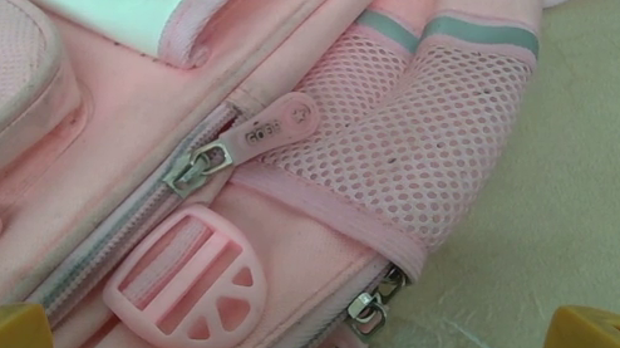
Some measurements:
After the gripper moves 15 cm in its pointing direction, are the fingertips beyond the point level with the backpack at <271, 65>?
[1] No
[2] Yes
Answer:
2
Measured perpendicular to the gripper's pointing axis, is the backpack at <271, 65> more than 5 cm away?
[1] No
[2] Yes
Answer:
1
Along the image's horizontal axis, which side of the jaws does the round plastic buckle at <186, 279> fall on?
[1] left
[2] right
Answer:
1
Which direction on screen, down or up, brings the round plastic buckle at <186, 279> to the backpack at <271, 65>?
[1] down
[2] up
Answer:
2
